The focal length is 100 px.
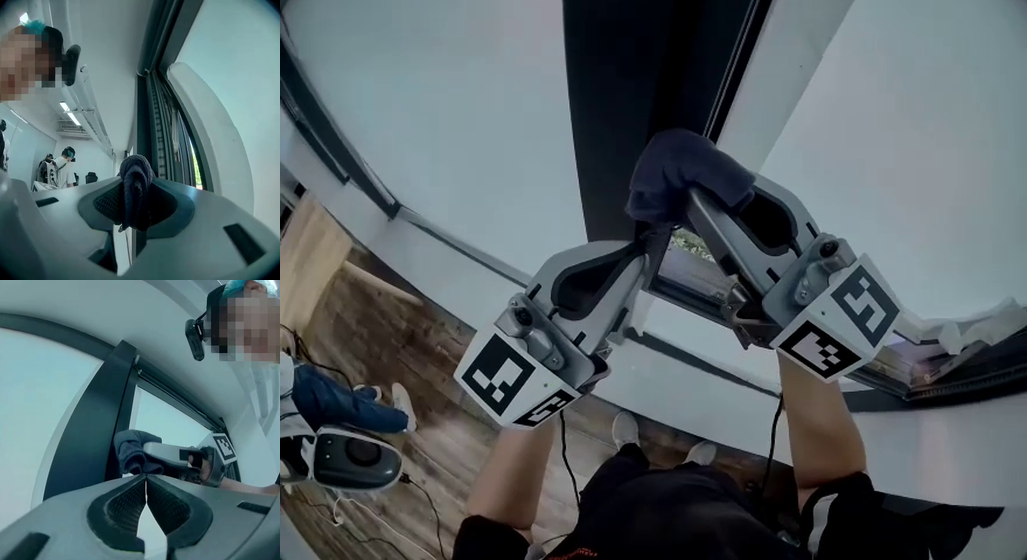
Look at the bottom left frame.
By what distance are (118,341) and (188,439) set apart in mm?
618

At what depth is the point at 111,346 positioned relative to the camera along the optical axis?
405 millimetres

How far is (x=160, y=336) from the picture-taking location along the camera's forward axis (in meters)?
0.36

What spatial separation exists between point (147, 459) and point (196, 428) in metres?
0.62

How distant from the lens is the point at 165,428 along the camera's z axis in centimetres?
49.2

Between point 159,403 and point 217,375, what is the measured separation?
36.6 cm

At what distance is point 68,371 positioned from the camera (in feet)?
1.08

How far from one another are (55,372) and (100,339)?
24.5 cm

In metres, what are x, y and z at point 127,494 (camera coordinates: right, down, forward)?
(-0.010, 0.060, 0.072)

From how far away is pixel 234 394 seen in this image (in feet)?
1.75

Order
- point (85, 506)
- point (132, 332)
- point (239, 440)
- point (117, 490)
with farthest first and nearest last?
point (239, 440) > point (132, 332) > point (117, 490) > point (85, 506)

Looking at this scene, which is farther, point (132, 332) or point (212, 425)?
point (212, 425)

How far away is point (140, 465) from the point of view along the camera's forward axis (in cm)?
14.2

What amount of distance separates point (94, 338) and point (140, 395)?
0.34m

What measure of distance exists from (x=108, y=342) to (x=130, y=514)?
0.56 meters

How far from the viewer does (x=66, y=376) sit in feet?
1.05

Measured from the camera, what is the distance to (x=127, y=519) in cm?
6.7

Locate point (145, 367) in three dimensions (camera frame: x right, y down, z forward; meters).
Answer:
(0.022, -0.213, 0.389)

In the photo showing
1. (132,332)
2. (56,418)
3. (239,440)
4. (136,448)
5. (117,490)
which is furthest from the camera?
(239,440)

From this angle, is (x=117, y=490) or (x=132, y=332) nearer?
(x=117, y=490)

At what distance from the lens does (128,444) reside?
15.0cm

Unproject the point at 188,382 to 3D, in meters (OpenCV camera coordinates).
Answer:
(0.270, -0.213, 0.532)

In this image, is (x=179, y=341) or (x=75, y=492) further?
(x=179, y=341)
